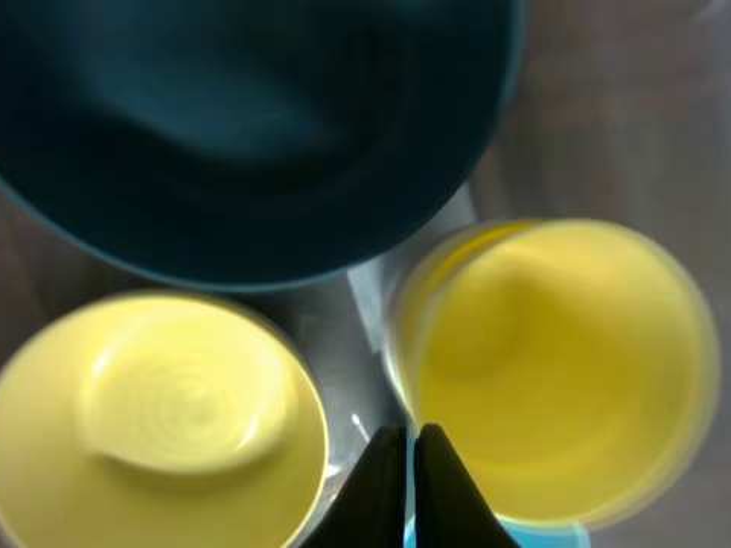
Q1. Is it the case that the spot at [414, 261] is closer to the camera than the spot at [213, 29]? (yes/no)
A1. No

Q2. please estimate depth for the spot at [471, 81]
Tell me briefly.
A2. The depth of the spot at [471, 81] is 16.9 cm.

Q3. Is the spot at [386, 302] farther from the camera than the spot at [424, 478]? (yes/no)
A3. Yes

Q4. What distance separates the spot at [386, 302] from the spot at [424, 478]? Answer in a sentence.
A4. The vector from the spot at [386, 302] to the spot at [424, 478] has a length of 18.6 cm.

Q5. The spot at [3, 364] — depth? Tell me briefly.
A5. The spot at [3, 364] sits 24.3 cm from the camera.

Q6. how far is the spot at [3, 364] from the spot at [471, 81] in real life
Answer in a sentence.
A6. The spot at [471, 81] and the spot at [3, 364] sit about 24.5 cm from each other.

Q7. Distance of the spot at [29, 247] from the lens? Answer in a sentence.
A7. The distance from the camera to the spot at [29, 247] is 23.7 cm.

